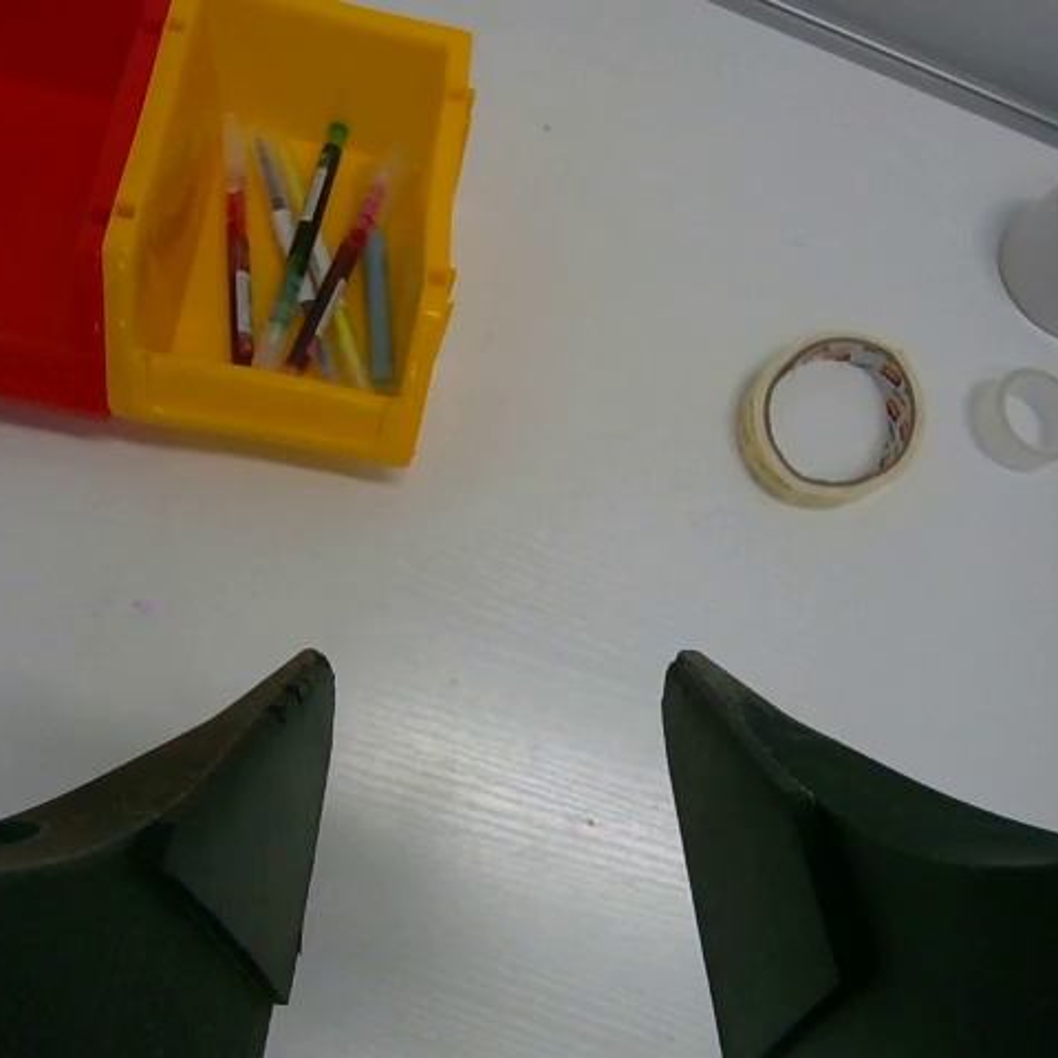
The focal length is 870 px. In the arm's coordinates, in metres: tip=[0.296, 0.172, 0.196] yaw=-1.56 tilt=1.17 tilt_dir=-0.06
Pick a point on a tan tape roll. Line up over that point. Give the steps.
Tan tape roll: pixel (902, 397)
Going straight down, the gripper lands at: (415, 761)
Gap right in the image ≈ 0.237 m
Gap up in the image ≈ 0.175 m
Image right, in the arm's axes = (cos(yaw), sin(yaw)) = (cos(-1.56), sin(-1.56)) = (0.011, -1.000)
Image up, in the arm's axes = (-sin(yaw), cos(yaw)) = (1.000, 0.011)
Move = gap right · image right + gap up · image up = 0.237 · (0.011, -1.000) + 0.175 · (1.000, 0.011) = (0.178, -0.235) m
New position = tip + move = (0.296, 0.172) + (0.178, -0.235) = (0.474, -0.063) m
Distance to move = √(0.178² + (-0.235)²) = 0.295 m
Lined up before the move (within 0.02 m)? 0.295 ≥ 0.02, so no
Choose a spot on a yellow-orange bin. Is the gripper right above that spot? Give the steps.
Yellow-orange bin: pixel (294, 67)
Going straight down, the gripper lands at: (415, 761)
Gap right in the image ≈ -0.064 m
Gap up in the image ≈ 0.288 m
Image right, in the arm's axes = (cos(yaw), sin(yaw)) = (cos(-1.56), sin(-1.56)) = (0.011, -1.000)
Image up, in the arm's axes = (-sin(yaw), cos(yaw)) = (1.000, 0.011)
Move = gap right · image right + gap up · image up = -0.064 · (0.011, -1.000) + 0.288 · (1.000, 0.011) = (0.287, 0.067) m
New position = tip + move = (0.296, 0.172) + (0.287, 0.067) = (0.583, 0.239) m
Distance to move = √(0.287² + 0.067²) = 0.295 m
Lined up (within 0.02 m)? 0.295 ≥ 0.02, so no
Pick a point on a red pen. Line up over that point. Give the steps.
Red pen: pixel (241, 270)
Going straight down, the gripper lands at: (415, 761)
Gap right in the image ≈ -0.083 m
Gap up in the image ≈ 0.206 m
Image right, in the arm's axes = (cos(yaw), sin(yaw)) = (cos(-1.56), sin(-1.56)) = (0.011, -1.000)
Image up, in the arm's axes = (-sin(yaw), cos(yaw)) = (1.000, 0.011)
Move = gap right · image right + gap up · image up = -0.083 · (0.011, -1.000) + 0.206 · (1.000, 0.011) = (0.205, 0.085) m
New position = tip + move = (0.296, 0.172) + (0.205, 0.085) = (0.501, 0.257) m
Distance to move = √(0.205² + 0.085²) = 0.222 m
Lined up before the move (within 0.02 m)? 0.222 ≥ 0.02, so no
